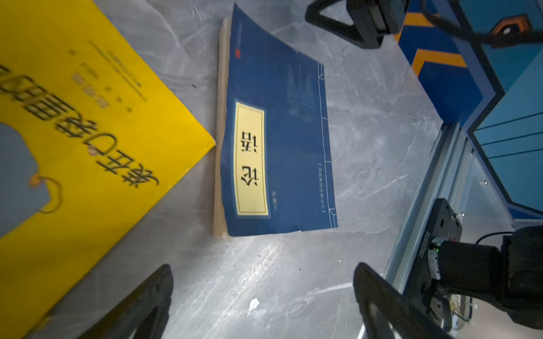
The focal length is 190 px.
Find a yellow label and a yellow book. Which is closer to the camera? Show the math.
Yellow label: at (250, 164), depth ≈ 16.8 cm
Yellow book: at (73, 132), depth ≈ 11.7 cm
Comparison: 11.7 < 16.8
Closer to the camera: yellow book
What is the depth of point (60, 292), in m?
0.107
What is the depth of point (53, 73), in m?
0.115
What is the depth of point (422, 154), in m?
0.328
